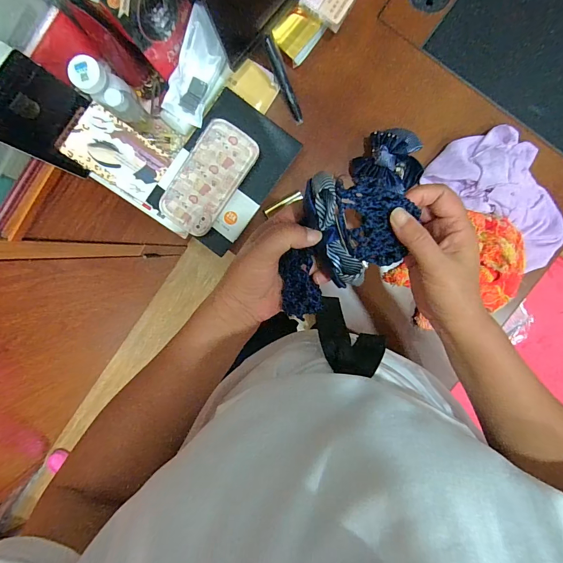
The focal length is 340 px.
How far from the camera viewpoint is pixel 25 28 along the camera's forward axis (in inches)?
15.39

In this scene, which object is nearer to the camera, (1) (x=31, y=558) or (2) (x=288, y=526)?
(2) (x=288, y=526)

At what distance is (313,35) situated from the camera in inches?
18.81

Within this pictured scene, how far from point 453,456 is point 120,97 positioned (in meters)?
0.50

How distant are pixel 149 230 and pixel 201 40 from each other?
575 mm

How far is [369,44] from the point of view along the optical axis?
500mm

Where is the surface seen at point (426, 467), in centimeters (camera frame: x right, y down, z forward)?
(7.9, 10.1, 18.6)

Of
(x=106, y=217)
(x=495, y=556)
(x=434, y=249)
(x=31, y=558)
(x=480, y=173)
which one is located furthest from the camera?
(x=106, y=217)

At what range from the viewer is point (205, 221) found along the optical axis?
504 mm

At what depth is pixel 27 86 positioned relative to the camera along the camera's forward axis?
0.40 m

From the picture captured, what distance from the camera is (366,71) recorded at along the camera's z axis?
504 mm

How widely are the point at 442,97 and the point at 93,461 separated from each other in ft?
2.01

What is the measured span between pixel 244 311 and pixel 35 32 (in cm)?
41.1

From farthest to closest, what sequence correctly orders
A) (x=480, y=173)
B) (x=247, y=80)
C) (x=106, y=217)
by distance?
(x=106, y=217)
(x=247, y=80)
(x=480, y=173)

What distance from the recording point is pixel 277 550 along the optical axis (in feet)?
0.54

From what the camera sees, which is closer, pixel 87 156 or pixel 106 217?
pixel 87 156

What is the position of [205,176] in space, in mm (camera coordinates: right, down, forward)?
(-109, -152, 494)

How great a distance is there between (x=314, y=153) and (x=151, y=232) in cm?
60.9

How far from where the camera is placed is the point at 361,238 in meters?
0.30

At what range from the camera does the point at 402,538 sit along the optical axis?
164 mm

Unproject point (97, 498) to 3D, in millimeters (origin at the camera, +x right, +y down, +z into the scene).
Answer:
(-144, 169, 278)

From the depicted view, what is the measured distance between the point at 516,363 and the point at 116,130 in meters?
0.55

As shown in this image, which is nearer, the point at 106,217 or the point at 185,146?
the point at 185,146
